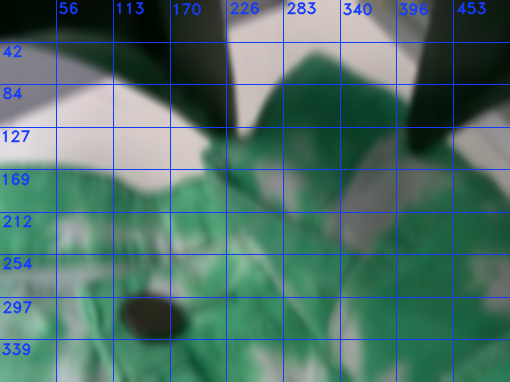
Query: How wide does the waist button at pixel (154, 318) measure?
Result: Around 1.7cm
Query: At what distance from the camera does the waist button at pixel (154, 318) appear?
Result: Around 13.2cm
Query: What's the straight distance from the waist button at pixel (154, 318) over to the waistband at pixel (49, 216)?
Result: Around 5.3cm
